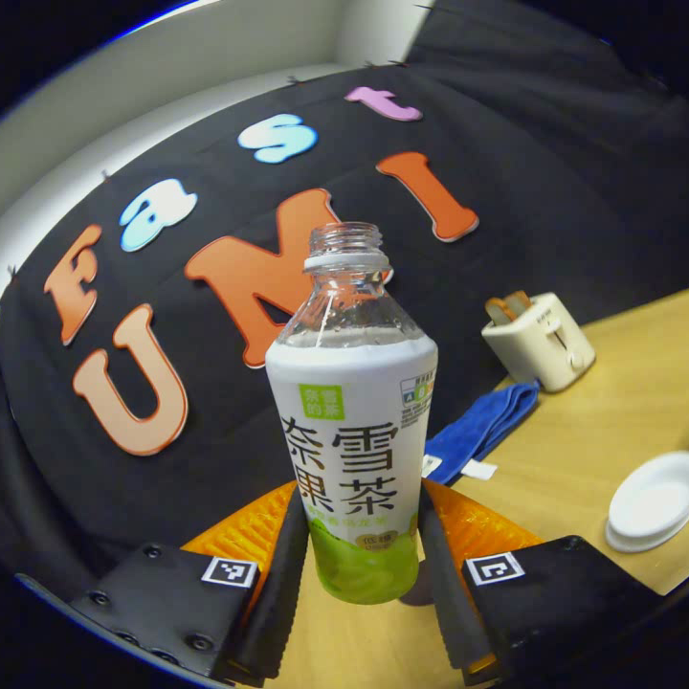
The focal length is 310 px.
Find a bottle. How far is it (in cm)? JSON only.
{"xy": [350, 362], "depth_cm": 8.0}
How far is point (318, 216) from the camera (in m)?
0.53
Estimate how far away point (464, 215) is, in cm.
61.1
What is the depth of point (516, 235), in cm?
61.9
